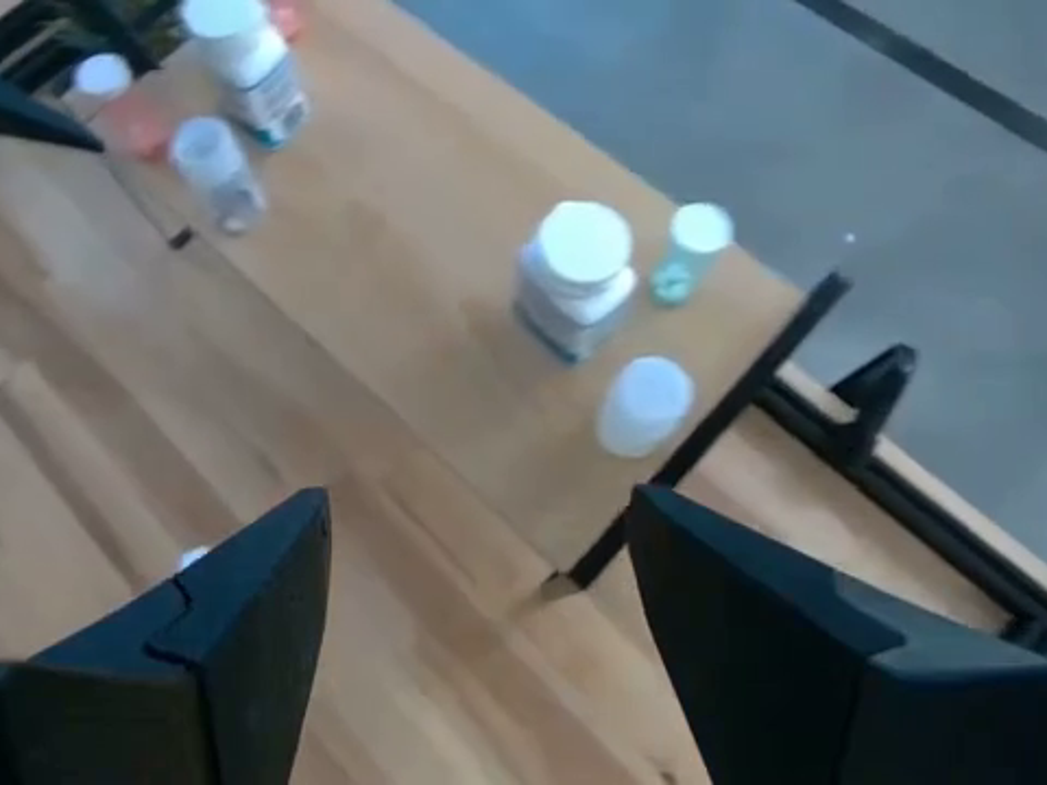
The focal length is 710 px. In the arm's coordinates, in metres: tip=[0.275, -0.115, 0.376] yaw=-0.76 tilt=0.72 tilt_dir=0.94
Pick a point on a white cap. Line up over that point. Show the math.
White cap: at (703, 227)
Going straight down, the gripper lands at: (503, 623)
Gap right in the picture: about 0.098 m
Gap up in the picture: about 0.165 m
Picture right, in the arm's axes = (cos(yaw), sin(yaw)) = (cos(-0.76), sin(-0.76)) = (0.725, -0.689)
Picture up, in the arm's axes = (-sin(yaw), cos(yaw)) = (0.689, 0.725)
Move = gap right * picture right + gap up * picture up = 0.098 * (0.725, -0.689) + 0.165 * (0.689, 0.725) = (0.185, 0.052) m
Target = tip + move = (0.275, -0.115) + (0.185, 0.052) = (0.460, -0.063) m
Length of the move = sqrt(0.185^2 + 0.052^2) = 0.192 m
Lined up before the move (within 0.02 m)? 0.192 >= 0.02, so no
